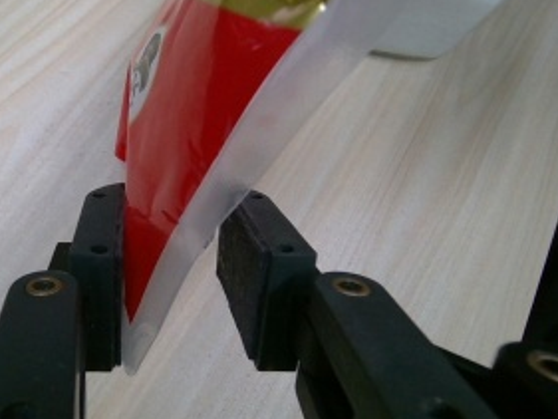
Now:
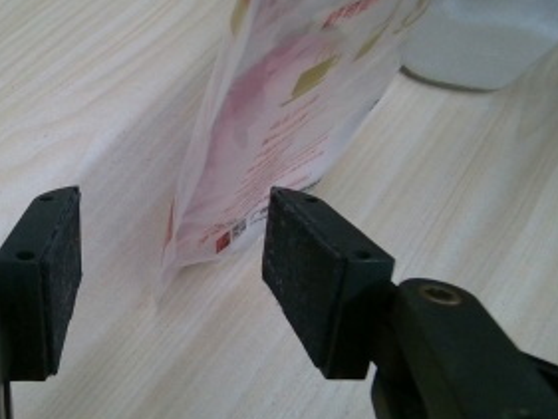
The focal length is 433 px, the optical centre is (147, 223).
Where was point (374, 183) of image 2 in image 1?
[319, 164]
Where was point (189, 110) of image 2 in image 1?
[123, 95]
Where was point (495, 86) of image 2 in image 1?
[436, 53]
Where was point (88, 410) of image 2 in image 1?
out of view
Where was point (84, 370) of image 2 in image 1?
hidden
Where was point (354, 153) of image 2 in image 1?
[298, 133]
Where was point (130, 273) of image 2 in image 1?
hidden
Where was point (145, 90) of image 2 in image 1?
[74, 75]
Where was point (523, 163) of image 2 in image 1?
[464, 133]
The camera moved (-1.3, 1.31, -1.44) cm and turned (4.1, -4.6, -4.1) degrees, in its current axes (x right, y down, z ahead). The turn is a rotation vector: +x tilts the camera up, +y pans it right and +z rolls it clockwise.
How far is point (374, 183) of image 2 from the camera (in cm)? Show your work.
In image 1: (319, 164)
Lens distortion: small
Without the rotation = (319, 164) rotated by (-4.1, 4.6, 4.1) degrees = (362, 208)
Parallax in y = 208 - 183 = 25 px
Pixels from centre = 208 - 223 = -15 px
Depth = (focal length × move down - pixels from centre × move ahead) / parallax = (433 × 1.31 - (-15) × (-1.44)) / 25 = (567.23 - 21.6) / 25 = 545.63 / 25 = 21.8 cm
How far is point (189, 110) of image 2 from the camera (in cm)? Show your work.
In image 1: (123, 95)
Lens distortion: small
Without the rotation = (123, 95) rotated by (-4.1, 4.6, 4.1) degrees = (166, 128)
Parallax in x = 166 - 189 = -23 px
Pixels from centre = 166 - 147 = 19 px
Depth = (focal length × move right - pixels from centre × move ahead) / parallax = (433 × (-1.3) - 19 × (-1.44)) / (-23) = (-562.9 - (-27.36)) / (-23) = -535.54 / (-23) = 23.3 cm
